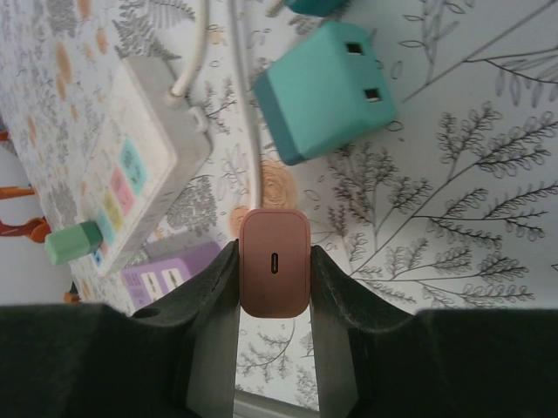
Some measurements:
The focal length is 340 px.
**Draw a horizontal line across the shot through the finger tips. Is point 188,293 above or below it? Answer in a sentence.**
In the shot, point 188,293 is below the finger tips.

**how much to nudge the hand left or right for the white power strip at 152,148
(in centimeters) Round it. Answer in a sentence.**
Lining my fingers up with the white power strip at 152,148 takes a sideways move of 8 centimeters to the left.

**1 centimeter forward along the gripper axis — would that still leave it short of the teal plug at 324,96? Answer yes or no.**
Yes.

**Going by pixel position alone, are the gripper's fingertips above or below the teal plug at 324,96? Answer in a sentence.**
In the picture, the gripper's fingertips are below the teal plug at 324,96.

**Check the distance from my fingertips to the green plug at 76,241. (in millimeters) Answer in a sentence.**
The Euclidean distance from the gripper fingertips to the green plug at 76,241 is 285 millimeters.

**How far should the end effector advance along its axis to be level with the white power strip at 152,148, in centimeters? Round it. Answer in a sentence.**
The forward distance from the fingertips along the gripper's pointing direction to the white power strip at 152,148 is 9 centimeters.

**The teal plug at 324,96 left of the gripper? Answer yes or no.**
No.

